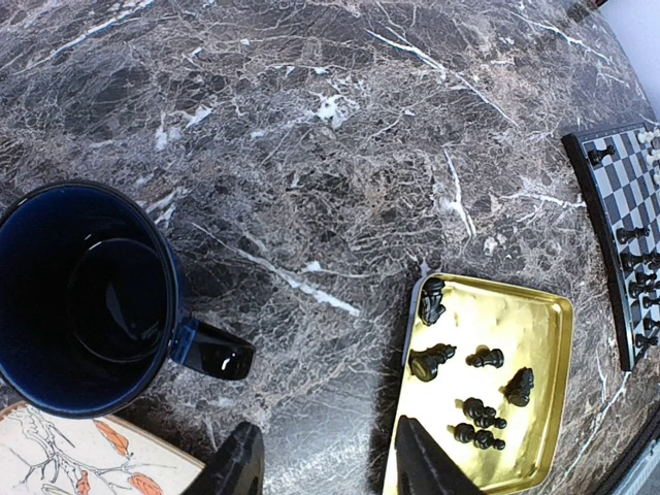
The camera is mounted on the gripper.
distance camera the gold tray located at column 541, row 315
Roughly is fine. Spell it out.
Twenty-six centimetres.
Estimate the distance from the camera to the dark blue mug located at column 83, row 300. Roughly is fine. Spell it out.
Seventeen centimetres.
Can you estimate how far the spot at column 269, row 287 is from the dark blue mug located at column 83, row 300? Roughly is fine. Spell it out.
Eleven centimetres.
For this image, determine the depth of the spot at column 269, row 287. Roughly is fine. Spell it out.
Twenty-one centimetres.
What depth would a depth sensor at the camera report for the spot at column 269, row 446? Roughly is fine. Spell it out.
Nineteen centimetres.
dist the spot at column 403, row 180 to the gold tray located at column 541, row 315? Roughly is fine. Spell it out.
Seventeen centimetres.
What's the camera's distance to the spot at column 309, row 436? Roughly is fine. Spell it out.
Twenty centimetres.
